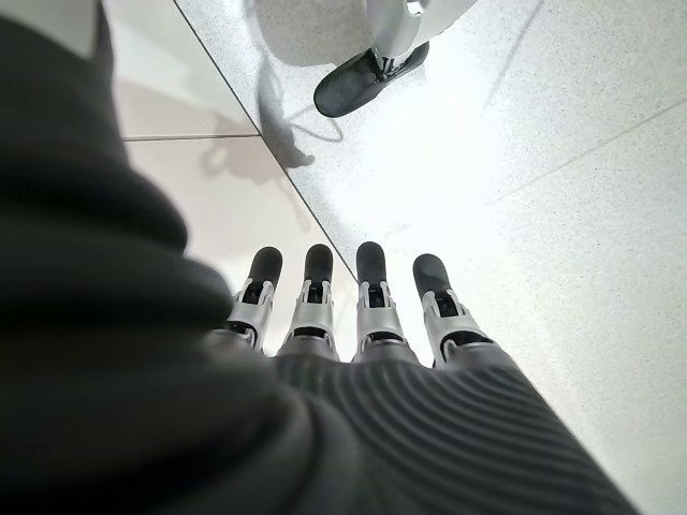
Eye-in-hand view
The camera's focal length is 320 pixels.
How far does the camera sit from the speckled pale floor at (x=538, y=162), in cm? Answer in JSON.
=> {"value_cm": 49.9}
How far does the camera sit from the spot at (x=638, y=232), in cm? Answer in JSON.
=> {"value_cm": 51.6}
How far does the camera sit from the spot at (x=542, y=282), in cm? Answer in JSON.
=> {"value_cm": 56.4}
How far does the camera sit from the spot at (x=526, y=50), in cm? Answer in JSON.
=> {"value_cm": 45.0}
How far does the camera sit from the spot at (x=662, y=155), in cm? Answer in JSON.
=> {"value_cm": 47.1}
How far does the camera sit from the spot at (x=349, y=191), in cm? Answer in JSON.
=> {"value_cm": 54.4}
Camera distance of the spot at (x=598, y=288), in cm? Answer in JSON.
=> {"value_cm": 55.6}
